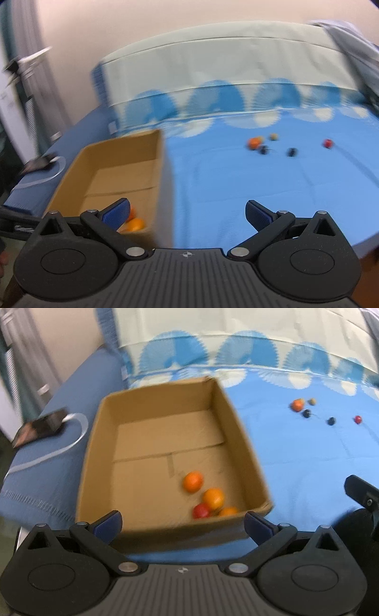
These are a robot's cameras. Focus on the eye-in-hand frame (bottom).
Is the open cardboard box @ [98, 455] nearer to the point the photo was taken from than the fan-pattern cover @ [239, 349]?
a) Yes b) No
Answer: a
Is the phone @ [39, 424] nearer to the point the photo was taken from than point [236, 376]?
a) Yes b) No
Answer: a
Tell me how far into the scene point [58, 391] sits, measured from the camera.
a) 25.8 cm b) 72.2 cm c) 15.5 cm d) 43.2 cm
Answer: d
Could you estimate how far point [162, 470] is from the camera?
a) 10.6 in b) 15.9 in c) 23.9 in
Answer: b
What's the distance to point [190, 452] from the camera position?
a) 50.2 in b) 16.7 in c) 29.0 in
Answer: b
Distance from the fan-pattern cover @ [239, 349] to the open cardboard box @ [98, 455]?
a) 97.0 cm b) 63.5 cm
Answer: b
